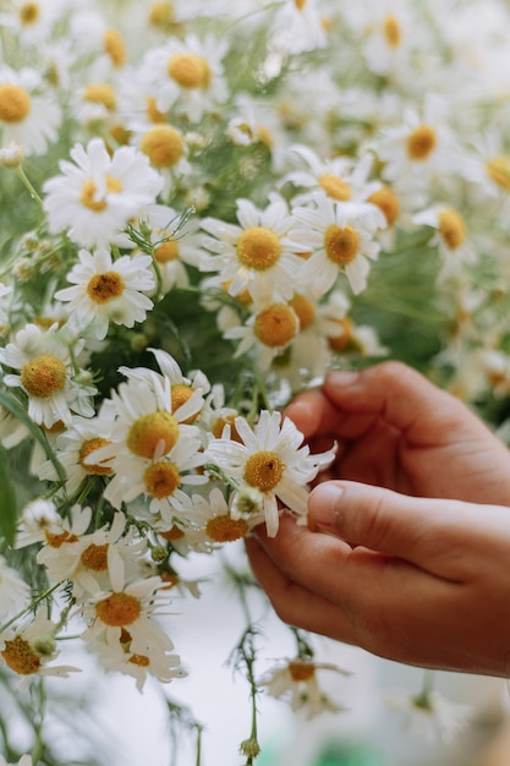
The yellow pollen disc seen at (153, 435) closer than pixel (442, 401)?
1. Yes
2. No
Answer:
1
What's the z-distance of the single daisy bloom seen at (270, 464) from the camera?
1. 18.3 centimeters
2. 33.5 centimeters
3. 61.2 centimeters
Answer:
2
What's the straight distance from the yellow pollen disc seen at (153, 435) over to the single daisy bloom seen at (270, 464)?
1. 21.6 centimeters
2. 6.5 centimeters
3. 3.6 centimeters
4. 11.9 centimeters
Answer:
3
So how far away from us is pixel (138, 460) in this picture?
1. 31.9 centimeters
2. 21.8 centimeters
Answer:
1
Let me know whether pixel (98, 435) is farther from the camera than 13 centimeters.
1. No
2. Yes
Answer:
2
